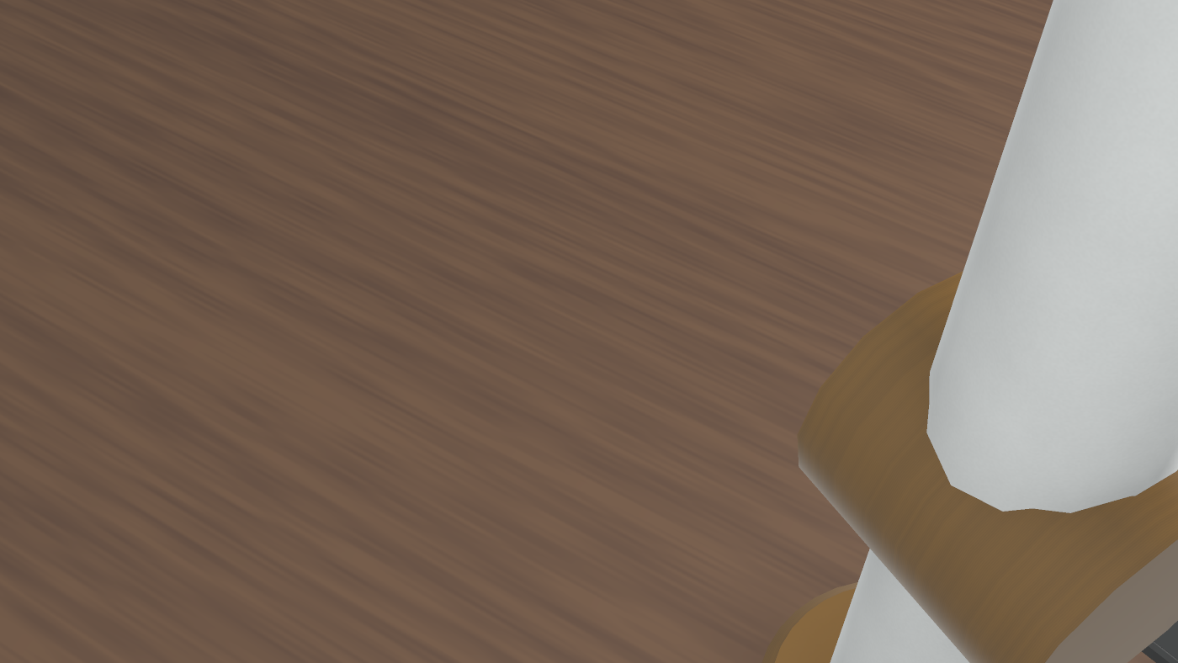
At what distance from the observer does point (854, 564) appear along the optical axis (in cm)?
50.6

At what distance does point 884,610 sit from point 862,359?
77mm

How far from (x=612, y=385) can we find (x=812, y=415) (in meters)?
0.224

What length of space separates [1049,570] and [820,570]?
0.214m

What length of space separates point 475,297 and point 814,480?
26.4 centimetres

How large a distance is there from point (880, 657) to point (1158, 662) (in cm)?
16.4

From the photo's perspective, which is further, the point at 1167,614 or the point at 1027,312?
the point at 1167,614

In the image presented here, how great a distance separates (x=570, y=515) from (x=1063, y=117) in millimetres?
312

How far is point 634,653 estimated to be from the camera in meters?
0.479

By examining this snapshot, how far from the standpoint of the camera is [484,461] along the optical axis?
53.2cm

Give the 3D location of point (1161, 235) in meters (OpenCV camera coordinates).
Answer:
(0.099, -0.017, 0.234)

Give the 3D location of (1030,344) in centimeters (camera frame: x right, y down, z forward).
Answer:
(8.7, 0.3, 26.8)

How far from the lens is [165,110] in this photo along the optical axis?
0.664 meters

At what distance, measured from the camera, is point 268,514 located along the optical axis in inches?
20.16

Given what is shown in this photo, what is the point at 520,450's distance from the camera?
53.6 cm

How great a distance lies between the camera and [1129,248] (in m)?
0.239

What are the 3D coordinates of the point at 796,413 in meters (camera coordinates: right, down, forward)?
(0.084, 0.033, 0.553)

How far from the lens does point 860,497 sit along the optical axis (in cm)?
33.2

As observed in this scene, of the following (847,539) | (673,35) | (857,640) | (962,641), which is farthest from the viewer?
(673,35)

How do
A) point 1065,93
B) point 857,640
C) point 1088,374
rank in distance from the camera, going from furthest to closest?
point 857,640
point 1088,374
point 1065,93

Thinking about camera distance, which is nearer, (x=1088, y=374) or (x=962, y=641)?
(x=1088, y=374)

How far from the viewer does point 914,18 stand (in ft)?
2.412

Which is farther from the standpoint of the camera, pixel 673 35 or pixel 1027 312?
pixel 673 35
